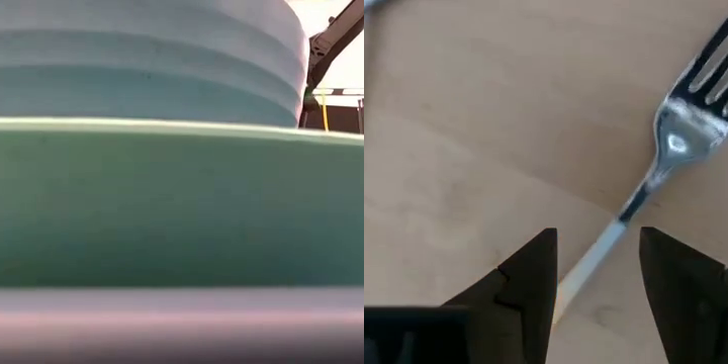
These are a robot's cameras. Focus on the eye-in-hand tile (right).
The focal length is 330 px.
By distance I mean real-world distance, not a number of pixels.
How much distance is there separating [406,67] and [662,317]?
5.07 inches

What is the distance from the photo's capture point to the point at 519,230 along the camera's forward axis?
0.444 feet

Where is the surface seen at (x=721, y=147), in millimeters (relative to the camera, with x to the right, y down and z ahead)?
(62, -12, 112)

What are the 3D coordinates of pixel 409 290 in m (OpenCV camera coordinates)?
(-0.062, 0.050, 0.152)

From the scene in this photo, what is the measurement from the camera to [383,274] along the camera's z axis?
154 mm

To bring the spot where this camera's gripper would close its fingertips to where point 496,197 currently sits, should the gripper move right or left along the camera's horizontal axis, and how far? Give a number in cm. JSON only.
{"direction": "left", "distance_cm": 3.7}

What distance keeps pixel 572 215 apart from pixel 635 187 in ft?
0.088

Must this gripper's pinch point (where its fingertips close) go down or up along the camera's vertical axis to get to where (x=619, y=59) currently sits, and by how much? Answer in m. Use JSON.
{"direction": "up", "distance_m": 0.063}

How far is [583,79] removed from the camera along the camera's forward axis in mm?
119

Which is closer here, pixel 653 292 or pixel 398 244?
pixel 653 292

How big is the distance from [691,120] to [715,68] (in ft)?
0.063

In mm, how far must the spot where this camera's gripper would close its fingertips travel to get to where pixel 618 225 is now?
21

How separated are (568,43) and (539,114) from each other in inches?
1.09

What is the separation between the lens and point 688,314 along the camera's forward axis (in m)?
0.070

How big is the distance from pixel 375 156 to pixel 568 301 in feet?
0.336

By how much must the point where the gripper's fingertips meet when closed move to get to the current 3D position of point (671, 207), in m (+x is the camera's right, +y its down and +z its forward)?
(0.030, -0.009, 0.012)

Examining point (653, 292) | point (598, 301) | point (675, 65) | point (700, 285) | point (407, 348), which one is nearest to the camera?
point (407, 348)

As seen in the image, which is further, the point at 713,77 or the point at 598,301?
the point at 598,301

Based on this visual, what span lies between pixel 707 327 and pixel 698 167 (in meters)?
0.067

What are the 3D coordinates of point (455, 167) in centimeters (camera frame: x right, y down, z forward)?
(-3.7, -0.6, 13.7)

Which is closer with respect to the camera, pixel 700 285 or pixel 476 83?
pixel 700 285

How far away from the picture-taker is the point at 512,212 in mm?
135

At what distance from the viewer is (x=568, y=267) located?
0.438 feet

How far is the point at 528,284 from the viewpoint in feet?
0.219

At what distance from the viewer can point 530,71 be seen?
4.85 inches

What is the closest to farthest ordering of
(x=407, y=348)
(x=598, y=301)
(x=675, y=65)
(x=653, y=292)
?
(x=407, y=348), (x=653, y=292), (x=675, y=65), (x=598, y=301)

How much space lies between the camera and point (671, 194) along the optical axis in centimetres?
11.9
